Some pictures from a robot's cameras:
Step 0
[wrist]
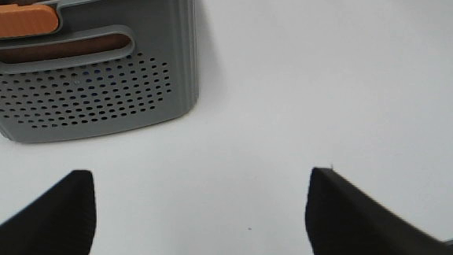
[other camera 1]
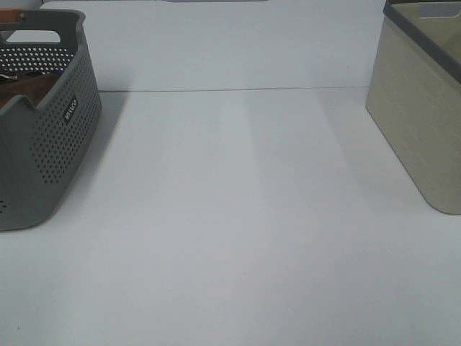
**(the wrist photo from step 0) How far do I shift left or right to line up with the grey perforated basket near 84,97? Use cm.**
10.8 to the left

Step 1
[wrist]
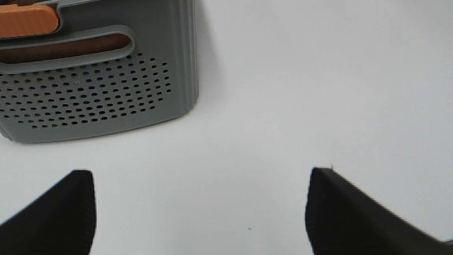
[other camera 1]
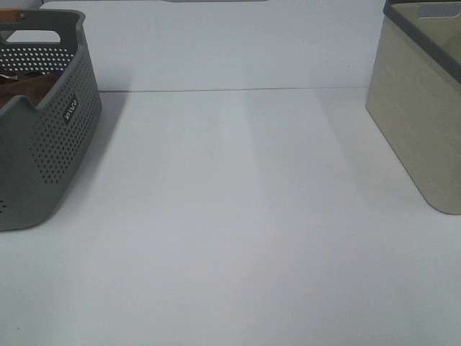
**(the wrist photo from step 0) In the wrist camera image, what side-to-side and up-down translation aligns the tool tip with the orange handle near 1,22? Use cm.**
14.2 to the left; 2.0 up

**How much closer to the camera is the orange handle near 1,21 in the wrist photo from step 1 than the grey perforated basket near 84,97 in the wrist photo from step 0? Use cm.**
9.3

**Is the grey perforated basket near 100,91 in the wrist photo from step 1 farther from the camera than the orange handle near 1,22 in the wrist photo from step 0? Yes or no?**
Yes.

